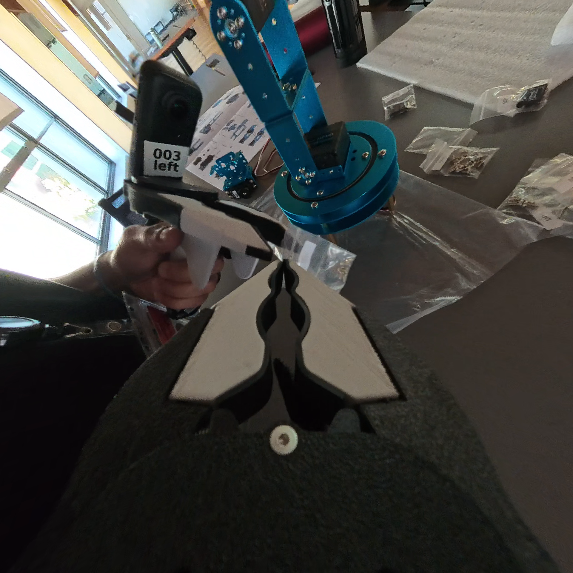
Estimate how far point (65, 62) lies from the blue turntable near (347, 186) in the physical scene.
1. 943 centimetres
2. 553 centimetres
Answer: 2
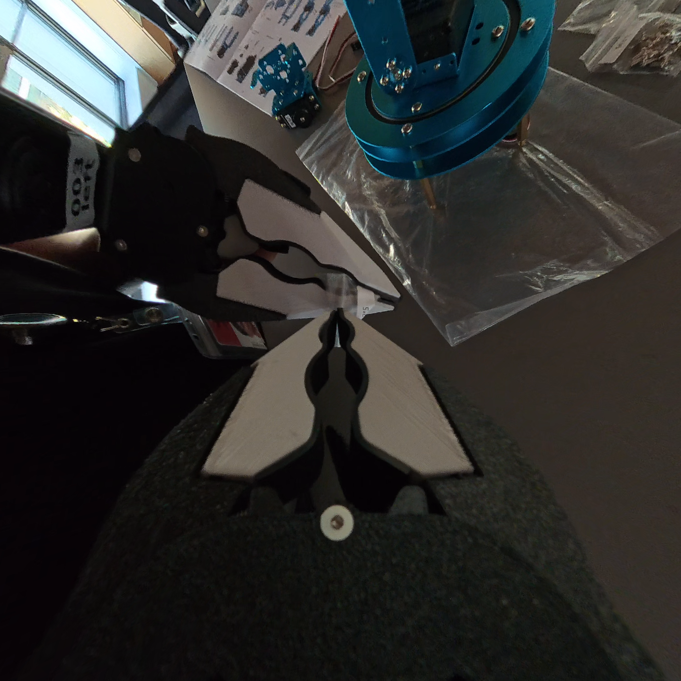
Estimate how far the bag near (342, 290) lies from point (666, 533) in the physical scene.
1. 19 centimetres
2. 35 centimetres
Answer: 1
